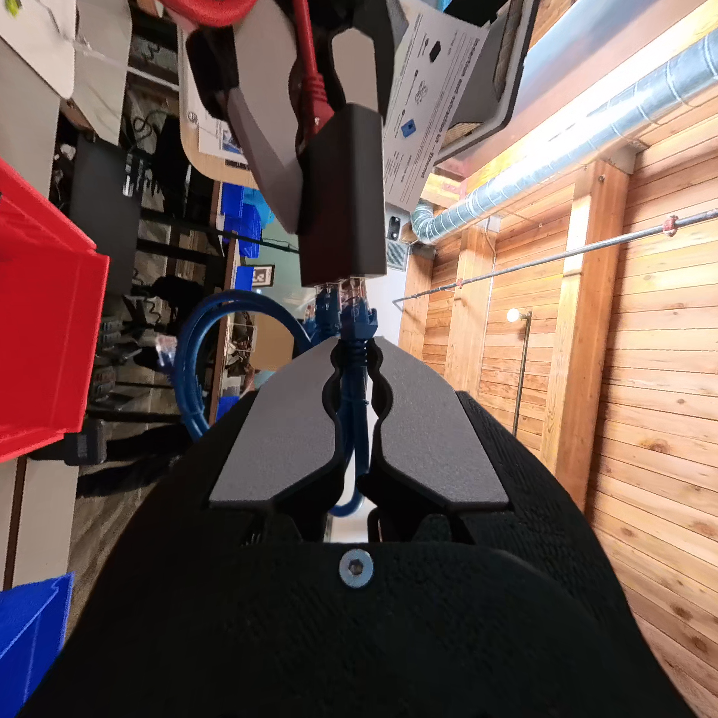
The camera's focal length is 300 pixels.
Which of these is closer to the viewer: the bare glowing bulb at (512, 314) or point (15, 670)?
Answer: Point (15, 670).
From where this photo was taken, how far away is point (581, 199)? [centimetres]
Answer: 214.6cm.
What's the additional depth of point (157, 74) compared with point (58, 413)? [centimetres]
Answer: 185.2cm.
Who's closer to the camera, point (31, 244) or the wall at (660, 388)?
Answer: Point (31, 244).
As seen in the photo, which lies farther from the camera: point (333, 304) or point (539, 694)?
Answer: Point (333, 304).
